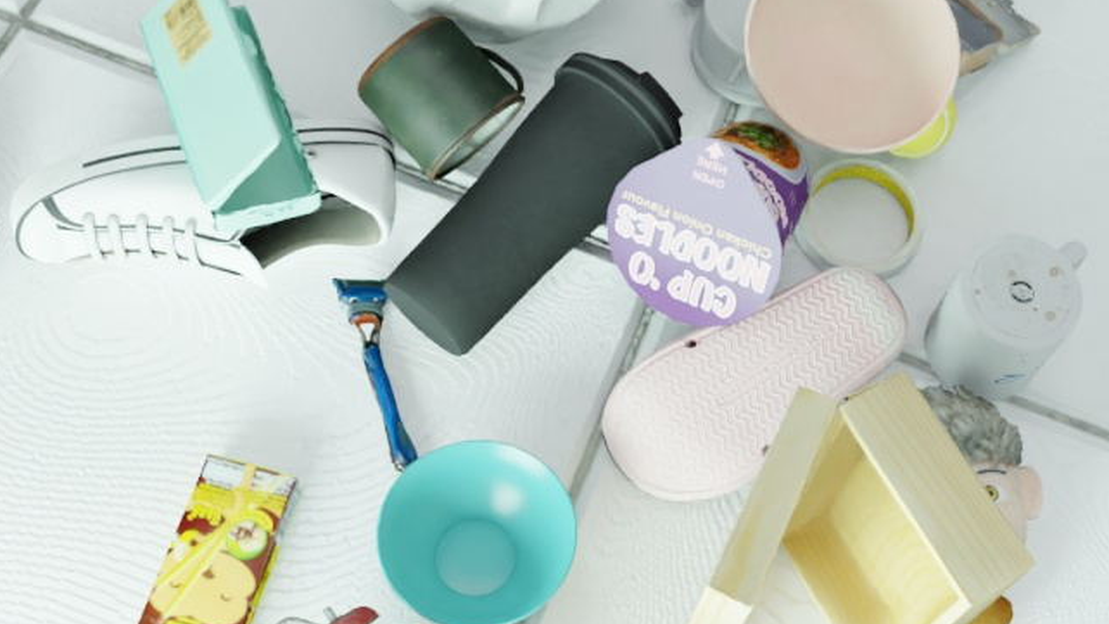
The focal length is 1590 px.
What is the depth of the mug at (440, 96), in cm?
107.9
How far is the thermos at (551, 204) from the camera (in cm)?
107.7
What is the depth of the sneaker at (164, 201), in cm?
103.7
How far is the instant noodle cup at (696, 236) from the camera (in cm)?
107.0
